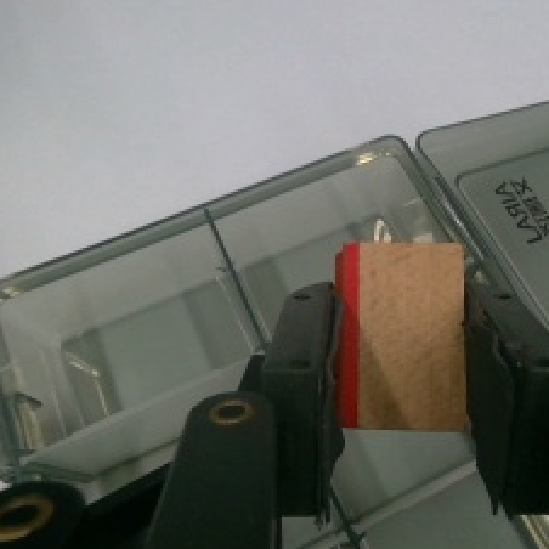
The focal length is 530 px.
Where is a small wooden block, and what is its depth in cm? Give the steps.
Position in the image: (411, 331)
Endpoints: (402, 244), (402, 428)
Size in pixels = 428 - 244 = 184 px
Real size ≈ 2.9 cm
Depth = focal length × real size / size in pixels = 530 × 2.9 / 184 = 8.4 cm
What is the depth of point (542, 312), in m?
0.164
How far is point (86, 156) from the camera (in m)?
0.207
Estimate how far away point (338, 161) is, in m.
0.164
